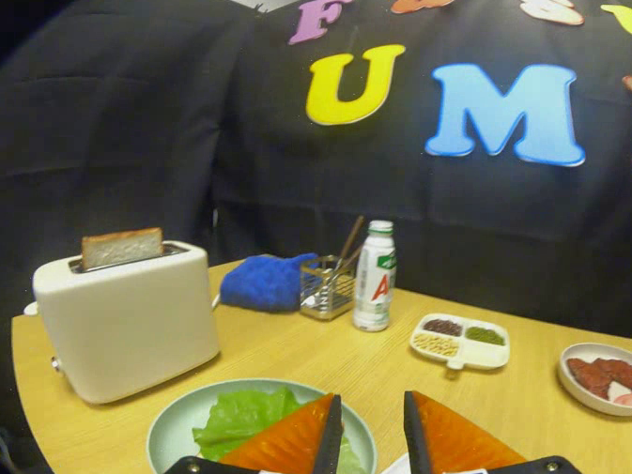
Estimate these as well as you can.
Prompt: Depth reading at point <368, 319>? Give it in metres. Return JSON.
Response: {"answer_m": 0.472}

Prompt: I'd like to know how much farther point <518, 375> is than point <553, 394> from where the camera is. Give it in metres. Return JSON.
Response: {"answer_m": 0.057}

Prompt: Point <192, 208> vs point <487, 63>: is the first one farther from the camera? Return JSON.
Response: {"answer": true}

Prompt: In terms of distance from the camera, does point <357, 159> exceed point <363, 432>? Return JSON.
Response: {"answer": true}

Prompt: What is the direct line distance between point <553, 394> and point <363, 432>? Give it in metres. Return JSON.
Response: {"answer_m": 0.270}

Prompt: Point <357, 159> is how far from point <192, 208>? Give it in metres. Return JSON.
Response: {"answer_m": 0.707}

